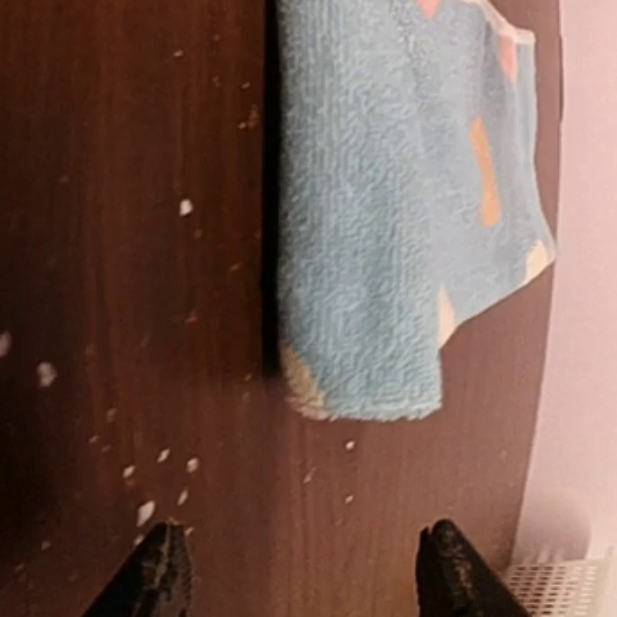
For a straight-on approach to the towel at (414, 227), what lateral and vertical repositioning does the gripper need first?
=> right: 2.2 cm, up: 3.7 cm
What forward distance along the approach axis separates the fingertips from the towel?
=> 5.1 cm
